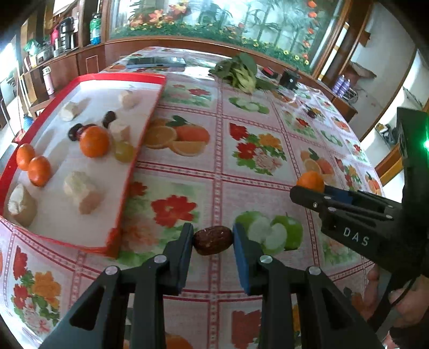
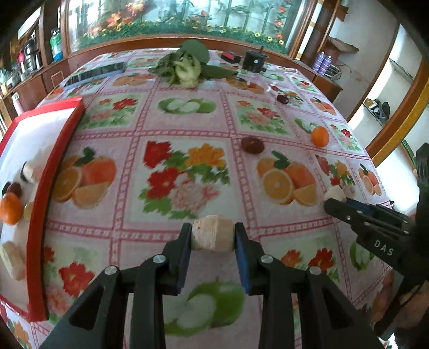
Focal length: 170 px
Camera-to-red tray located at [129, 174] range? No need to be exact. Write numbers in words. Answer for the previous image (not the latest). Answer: Thirteen centimetres
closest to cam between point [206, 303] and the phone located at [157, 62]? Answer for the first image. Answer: Point [206, 303]
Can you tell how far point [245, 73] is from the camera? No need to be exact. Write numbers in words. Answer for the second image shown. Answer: Thirty-six centimetres
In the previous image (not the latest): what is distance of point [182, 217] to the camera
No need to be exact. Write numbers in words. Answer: Fifteen centimetres
